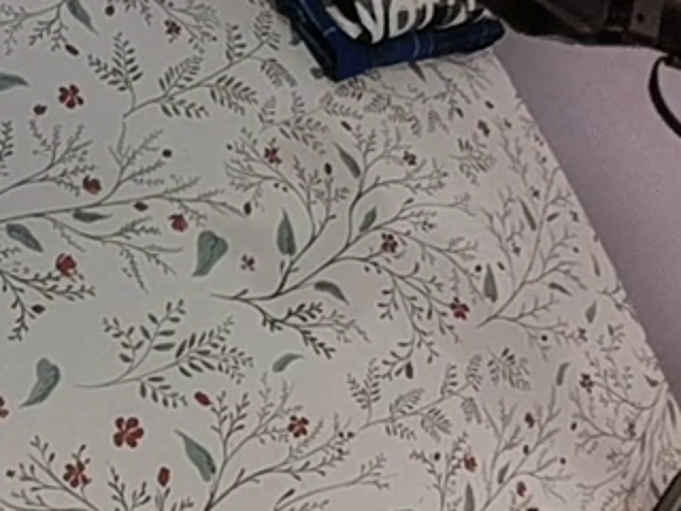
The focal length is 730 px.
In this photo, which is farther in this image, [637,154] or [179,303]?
[637,154]

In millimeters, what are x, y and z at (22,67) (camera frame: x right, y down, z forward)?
(-186, -111, 389)

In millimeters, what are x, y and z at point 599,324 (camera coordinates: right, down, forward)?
(245, 67, 658)

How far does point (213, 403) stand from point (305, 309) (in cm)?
9.2

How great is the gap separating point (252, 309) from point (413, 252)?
0.510 ft

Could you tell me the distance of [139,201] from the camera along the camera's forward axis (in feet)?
1.328

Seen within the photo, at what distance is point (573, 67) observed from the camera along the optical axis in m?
0.738

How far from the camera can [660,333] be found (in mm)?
757

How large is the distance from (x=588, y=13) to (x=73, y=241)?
0.277 meters

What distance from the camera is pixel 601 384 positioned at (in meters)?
0.622

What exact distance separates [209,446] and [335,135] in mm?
257

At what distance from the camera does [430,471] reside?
0.461 m

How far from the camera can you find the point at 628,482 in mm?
598

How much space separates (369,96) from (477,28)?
6.68 inches

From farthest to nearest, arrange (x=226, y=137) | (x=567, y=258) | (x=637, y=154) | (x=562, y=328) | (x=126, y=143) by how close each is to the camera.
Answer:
(x=637, y=154) → (x=567, y=258) → (x=562, y=328) → (x=226, y=137) → (x=126, y=143)

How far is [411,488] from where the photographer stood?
0.445 m

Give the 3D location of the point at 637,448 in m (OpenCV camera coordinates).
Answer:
(0.279, 0.178, 0.626)

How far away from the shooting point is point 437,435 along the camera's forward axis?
1.564 feet

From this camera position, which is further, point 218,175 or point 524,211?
point 524,211

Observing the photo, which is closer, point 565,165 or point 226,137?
point 226,137

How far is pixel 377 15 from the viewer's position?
0.532 metres

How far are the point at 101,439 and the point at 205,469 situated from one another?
59mm

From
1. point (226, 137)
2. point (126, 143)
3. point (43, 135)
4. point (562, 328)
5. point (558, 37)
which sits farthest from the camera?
point (562, 328)
